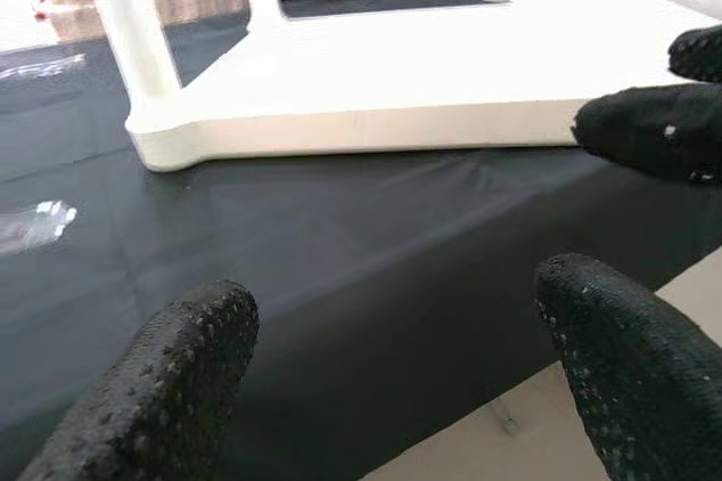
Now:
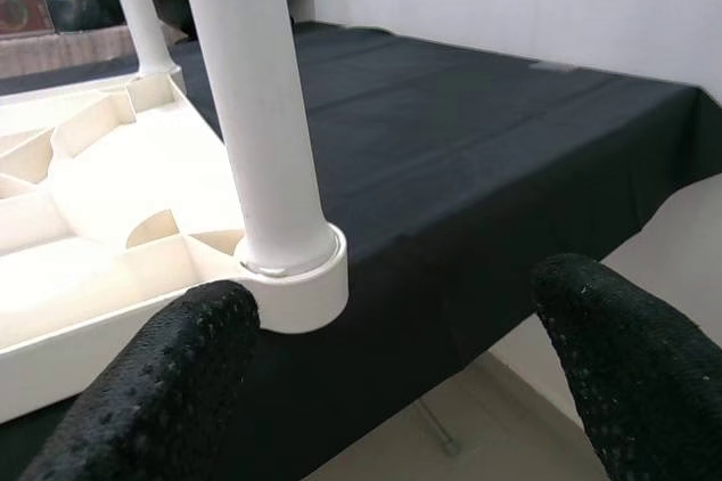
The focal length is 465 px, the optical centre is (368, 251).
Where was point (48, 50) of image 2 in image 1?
hidden
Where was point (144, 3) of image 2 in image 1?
out of view
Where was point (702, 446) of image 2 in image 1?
on the gripper
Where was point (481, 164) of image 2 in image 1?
hidden
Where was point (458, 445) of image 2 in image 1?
[516, 422]
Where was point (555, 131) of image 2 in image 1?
hidden
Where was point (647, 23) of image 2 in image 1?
out of view
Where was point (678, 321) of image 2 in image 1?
on the gripper
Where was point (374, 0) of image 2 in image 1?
out of view
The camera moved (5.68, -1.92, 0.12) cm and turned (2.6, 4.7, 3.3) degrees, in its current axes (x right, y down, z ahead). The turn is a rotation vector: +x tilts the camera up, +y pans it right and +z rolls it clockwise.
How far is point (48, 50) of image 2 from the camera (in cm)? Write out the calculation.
Same point in image 1: hidden, so can't triangulate
Estimated depth ≈ 115.9 cm
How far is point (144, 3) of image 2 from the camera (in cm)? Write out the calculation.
Same point in image 1: out of view, so can't triangulate
Estimated depth ≈ 52.4 cm
